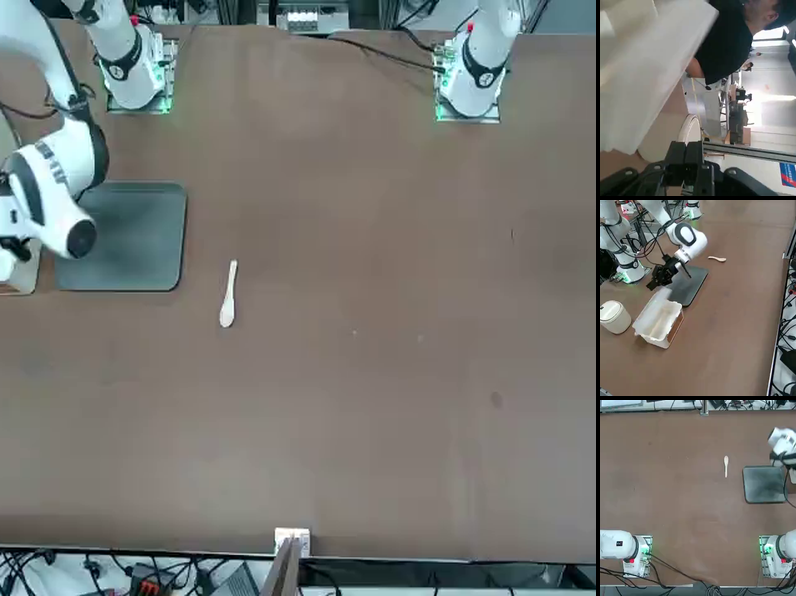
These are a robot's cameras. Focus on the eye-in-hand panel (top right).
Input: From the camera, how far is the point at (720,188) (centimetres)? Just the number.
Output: 10
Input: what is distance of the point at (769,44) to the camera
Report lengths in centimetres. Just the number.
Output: 614
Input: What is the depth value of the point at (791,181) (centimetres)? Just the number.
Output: 301
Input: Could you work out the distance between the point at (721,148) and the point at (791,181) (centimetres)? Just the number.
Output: 308
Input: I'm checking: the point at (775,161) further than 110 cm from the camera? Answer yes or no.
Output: no
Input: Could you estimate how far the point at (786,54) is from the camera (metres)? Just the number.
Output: 5.94
